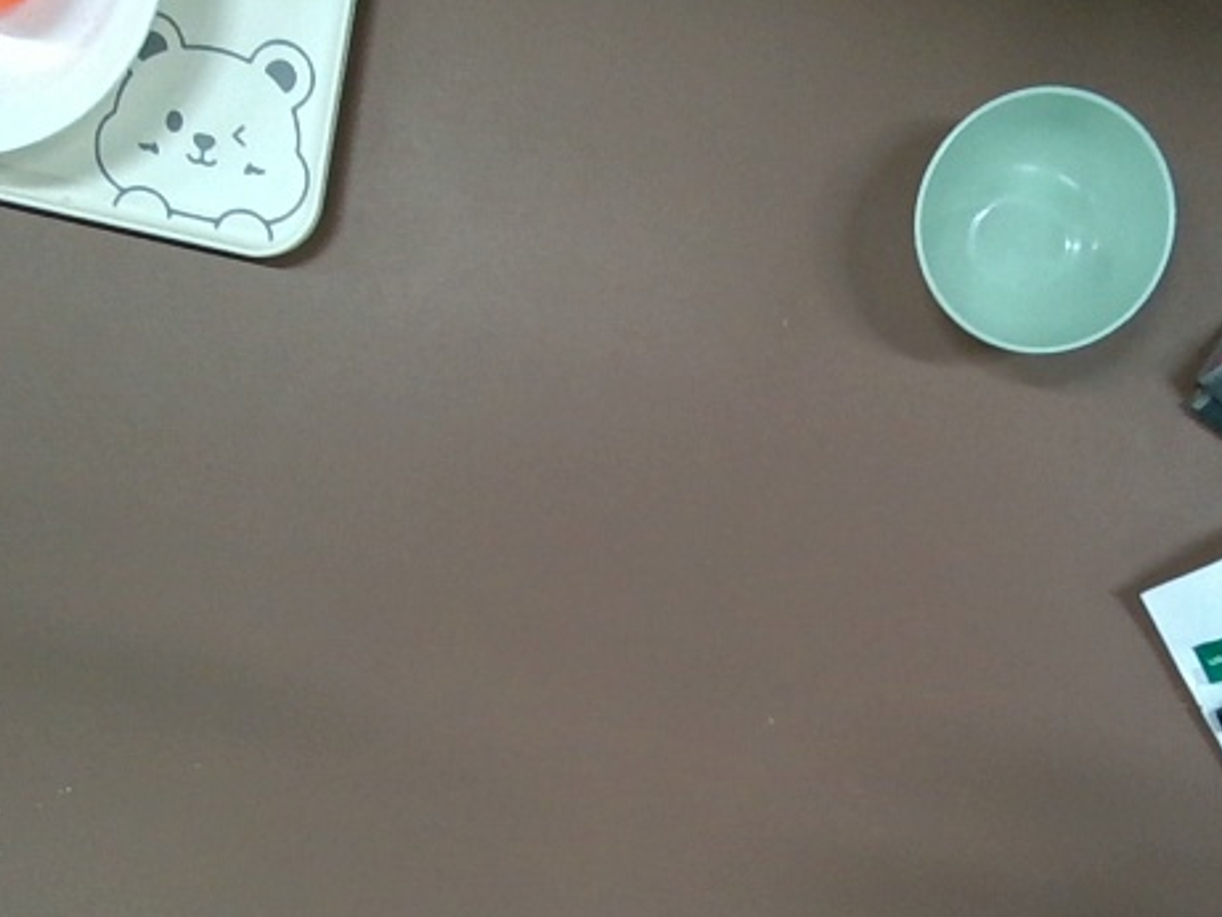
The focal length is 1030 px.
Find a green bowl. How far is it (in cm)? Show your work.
Pixel: (1048, 192)
Edges: (1045, 88), (1045, 351)
Apparent size = 351 − 88 = 263 px
Physical size ≈ 12.1 cm
Distance from the camera = focal length × physical size ÷ apparent size = 1030 × 12.1 ÷ 263 = 47.4 cm
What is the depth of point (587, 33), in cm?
52.6
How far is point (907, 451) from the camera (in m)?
0.55
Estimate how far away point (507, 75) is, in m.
0.53
